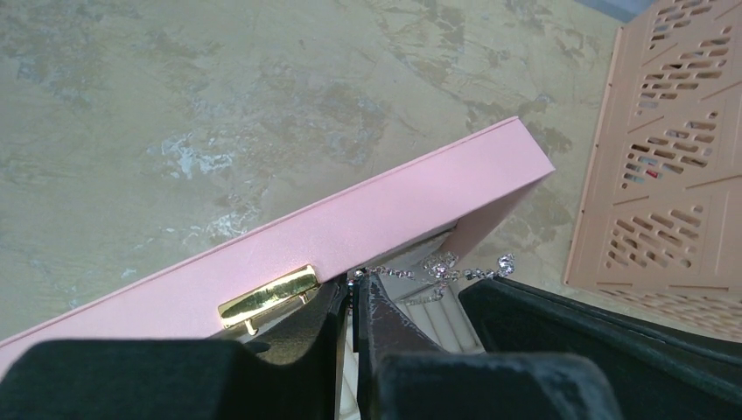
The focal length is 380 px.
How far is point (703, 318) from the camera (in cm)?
34.1
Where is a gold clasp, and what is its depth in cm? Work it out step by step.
Position in the image: (263, 304)
Opposite edges: (223, 326), (318, 282)
Size in pixels = √((318 − 223)² + (326 − 282)²) = 105 px
True size ≈ 3.4 cm
Depth = focal length × true size / size in pixels = 380 × 3.4 / 105 = 12.3 cm
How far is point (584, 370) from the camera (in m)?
0.033
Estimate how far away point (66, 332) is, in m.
0.124
